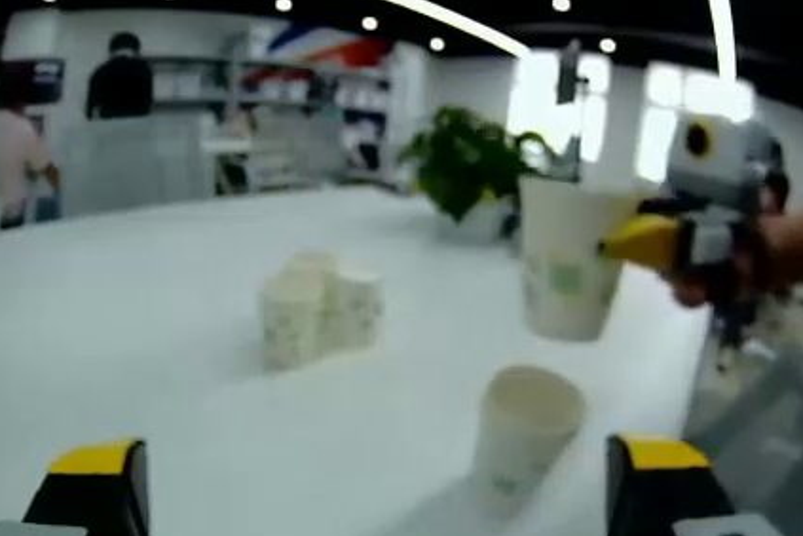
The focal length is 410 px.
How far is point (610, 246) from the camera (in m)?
0.171
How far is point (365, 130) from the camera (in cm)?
597.9
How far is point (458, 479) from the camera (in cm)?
28.3
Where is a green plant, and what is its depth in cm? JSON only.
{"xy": [466, 154], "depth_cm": 77.7}
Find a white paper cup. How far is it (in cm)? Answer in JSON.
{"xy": [293, 295], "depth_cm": 39.2}
